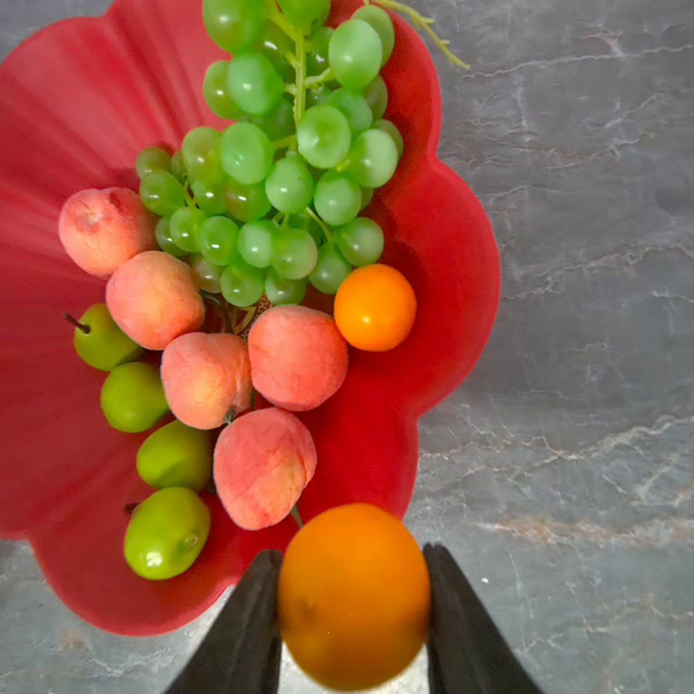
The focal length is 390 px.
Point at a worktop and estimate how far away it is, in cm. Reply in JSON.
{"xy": [678, 360], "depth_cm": 16.6}
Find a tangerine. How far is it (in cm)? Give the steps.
Position in the image: (355, 595)
Endpoints: (278, 597), (431, 597)
Apparent size = 431 - 278 = 153 px
True size ≈ 3.1 cm
Depth = focal length * true size / apparent size = 390 * 3.1 / 153 = 7.9 cm
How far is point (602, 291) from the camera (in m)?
0.173
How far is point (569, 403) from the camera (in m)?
0.172
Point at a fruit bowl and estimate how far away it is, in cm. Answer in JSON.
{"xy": [4, 335], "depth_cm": 19.1}
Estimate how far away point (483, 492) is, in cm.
17.5
